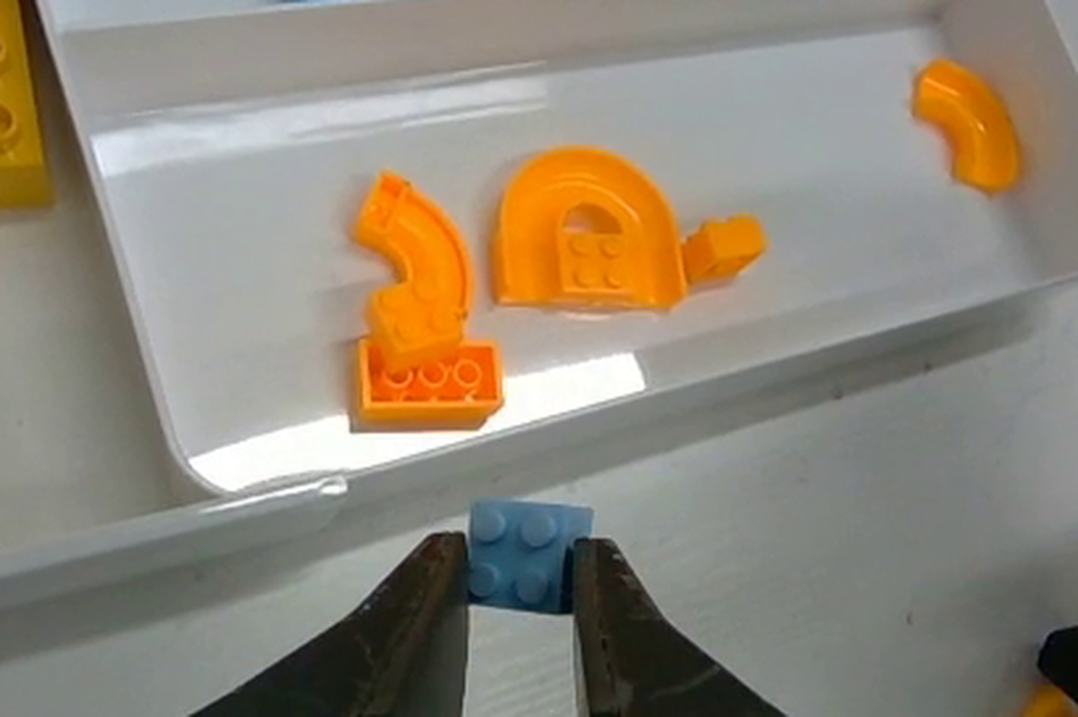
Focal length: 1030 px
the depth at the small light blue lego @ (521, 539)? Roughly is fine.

Roughly 15 cm.

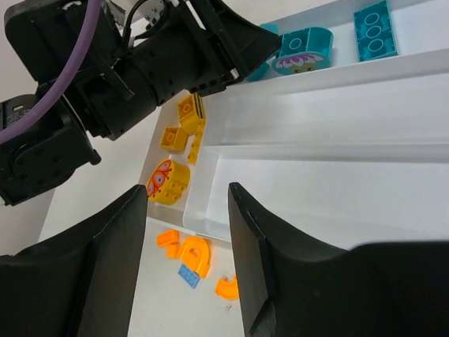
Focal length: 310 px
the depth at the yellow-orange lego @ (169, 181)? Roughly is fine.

Roughly 41 cm.

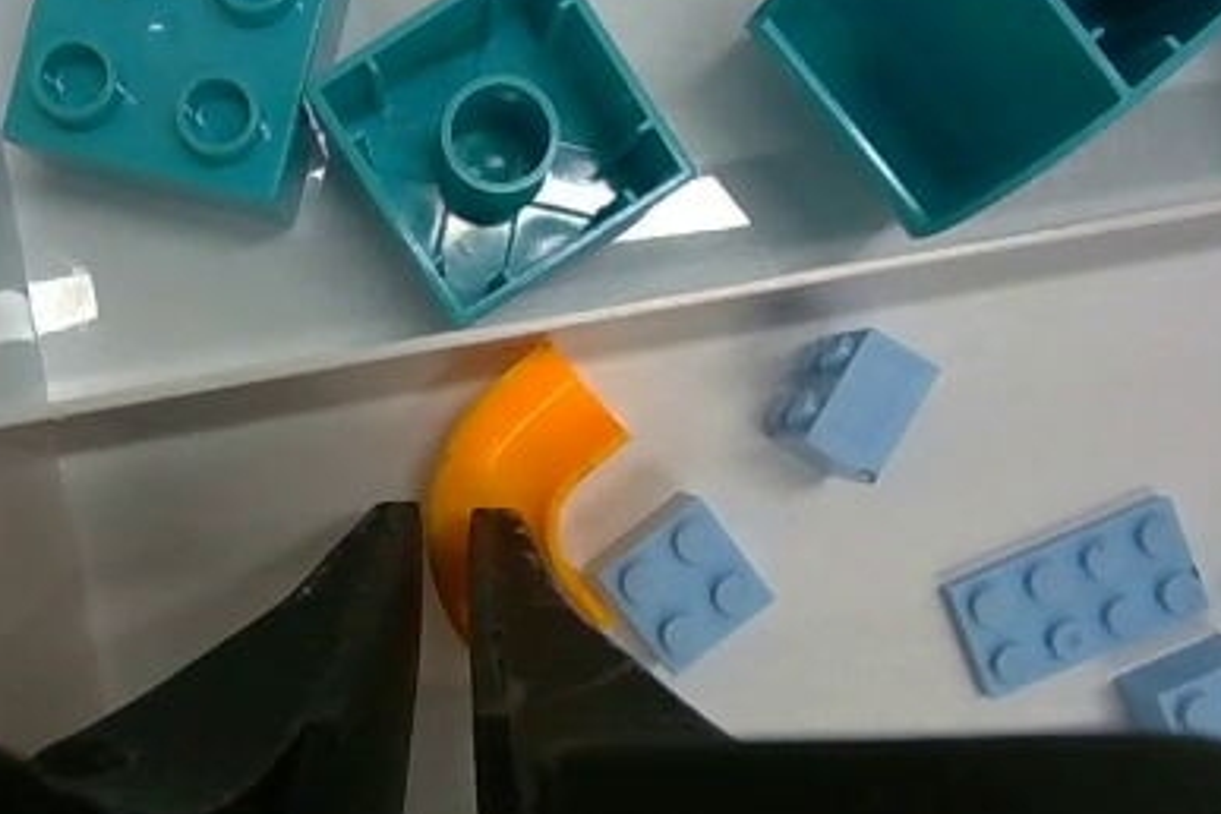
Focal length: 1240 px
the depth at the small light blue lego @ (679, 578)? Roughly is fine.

Roughly 15 cm.

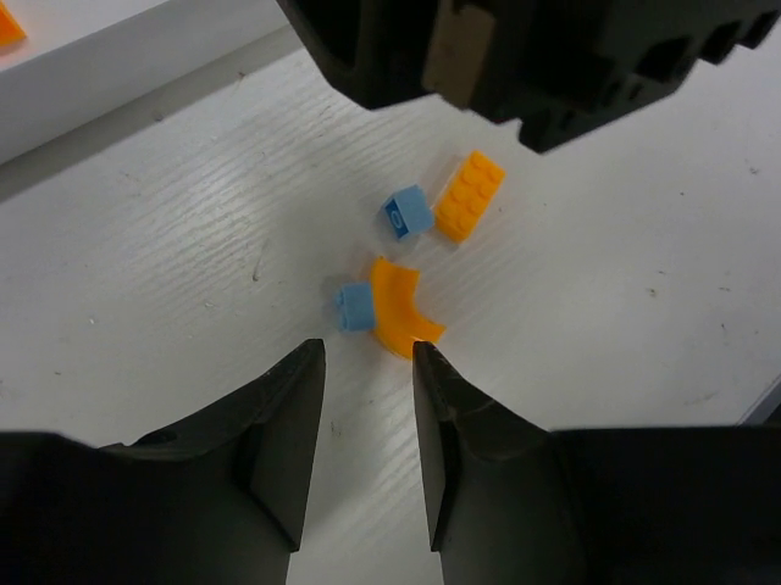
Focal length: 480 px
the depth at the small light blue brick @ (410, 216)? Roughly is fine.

Roughly 17 cm.

